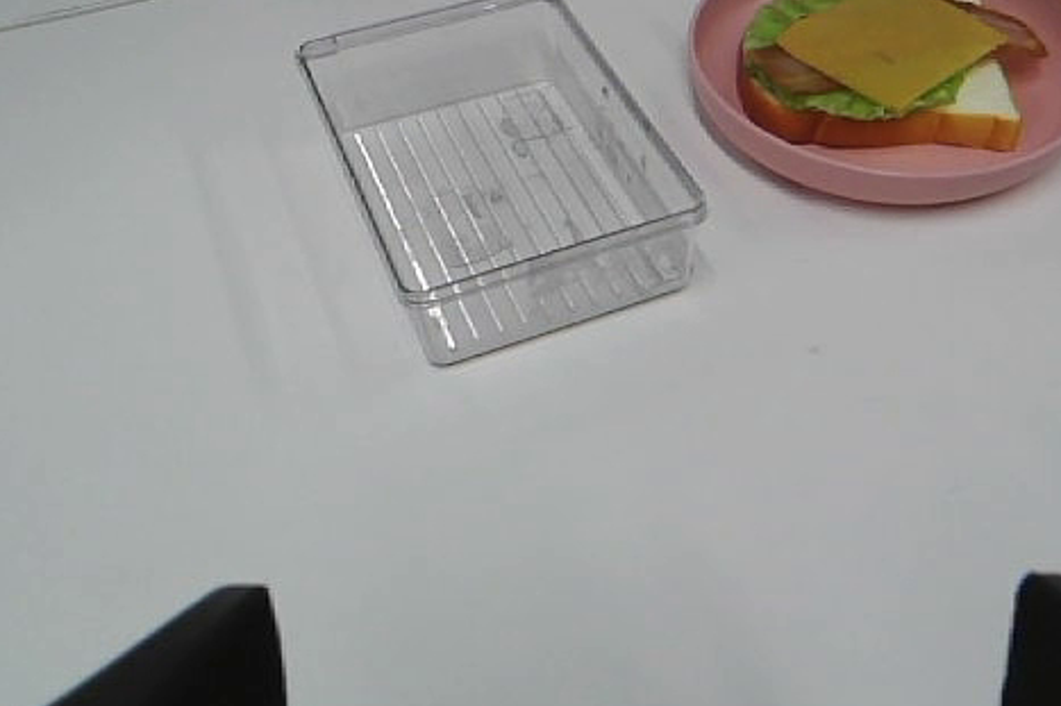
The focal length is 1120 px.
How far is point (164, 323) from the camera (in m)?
0.49
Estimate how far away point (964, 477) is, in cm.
43.3
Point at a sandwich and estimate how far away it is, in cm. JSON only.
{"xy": [850, 66], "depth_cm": 55.4}
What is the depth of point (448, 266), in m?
0.51
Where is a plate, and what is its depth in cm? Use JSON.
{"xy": [1057, 89], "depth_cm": 57.2}
